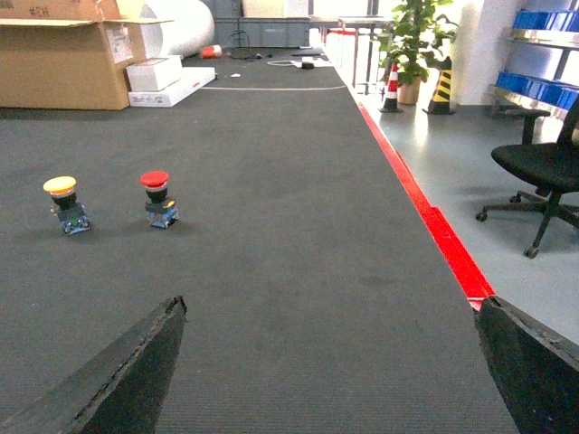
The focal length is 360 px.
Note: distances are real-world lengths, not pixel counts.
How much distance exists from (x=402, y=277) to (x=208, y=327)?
9.33 inches

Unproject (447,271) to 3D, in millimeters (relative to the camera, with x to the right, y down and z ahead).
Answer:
(193, 58, 459)

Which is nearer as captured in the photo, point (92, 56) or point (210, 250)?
point (210, 250)

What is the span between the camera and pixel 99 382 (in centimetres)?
6.8

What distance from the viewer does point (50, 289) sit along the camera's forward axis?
42.1 cm

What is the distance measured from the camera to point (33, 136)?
0.914 metres

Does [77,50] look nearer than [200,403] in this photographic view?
No

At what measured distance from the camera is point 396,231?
1.787 feet

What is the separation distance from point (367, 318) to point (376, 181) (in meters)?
0.378

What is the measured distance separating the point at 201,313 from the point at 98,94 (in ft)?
3.309

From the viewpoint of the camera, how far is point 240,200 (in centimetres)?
62.5

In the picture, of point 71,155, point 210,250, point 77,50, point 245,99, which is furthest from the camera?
point 245,99

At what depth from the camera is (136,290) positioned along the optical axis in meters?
0.421

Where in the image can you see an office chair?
(543,166)

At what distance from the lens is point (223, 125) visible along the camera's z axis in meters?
1.016

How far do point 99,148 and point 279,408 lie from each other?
775 millimetres

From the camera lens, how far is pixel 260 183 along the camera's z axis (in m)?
0.686

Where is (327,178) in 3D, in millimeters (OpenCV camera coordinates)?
(65, -93, 717)
